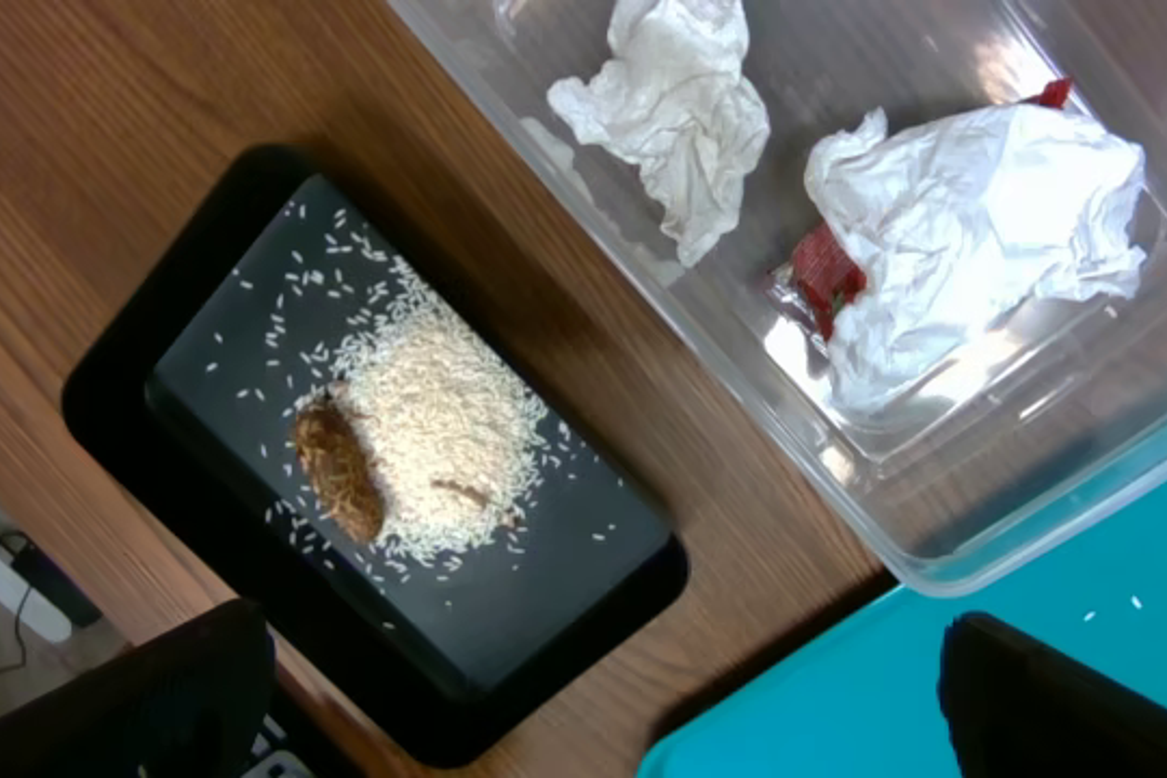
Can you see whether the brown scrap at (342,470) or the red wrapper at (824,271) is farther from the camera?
The brown scrap

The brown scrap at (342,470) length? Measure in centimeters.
Approximately 7.2 centimeters

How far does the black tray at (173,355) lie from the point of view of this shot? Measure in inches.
Approximately 14.1 inches

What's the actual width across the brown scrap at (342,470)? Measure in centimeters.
Approximately 3.0 centimeters

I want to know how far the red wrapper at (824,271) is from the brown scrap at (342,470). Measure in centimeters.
Approximately 24.2 centimeters

